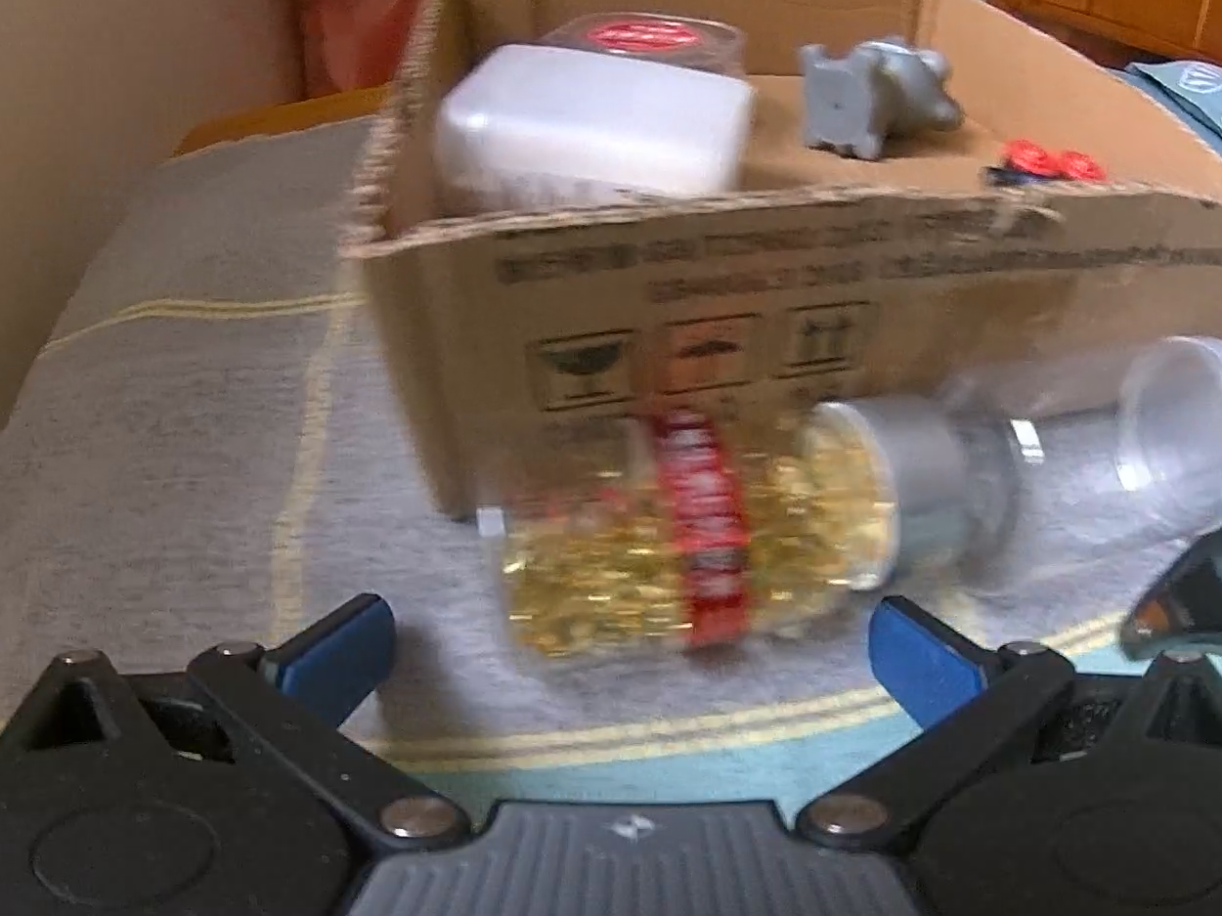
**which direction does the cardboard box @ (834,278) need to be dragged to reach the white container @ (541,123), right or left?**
Left

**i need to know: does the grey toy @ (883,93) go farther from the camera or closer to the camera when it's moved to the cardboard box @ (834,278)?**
Closer

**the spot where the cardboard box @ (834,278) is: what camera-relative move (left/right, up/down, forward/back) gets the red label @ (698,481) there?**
27 mm right; 37 mm up; 9 mm forward

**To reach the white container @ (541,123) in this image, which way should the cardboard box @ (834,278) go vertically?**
Up

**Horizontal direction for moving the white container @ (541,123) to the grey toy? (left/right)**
Right

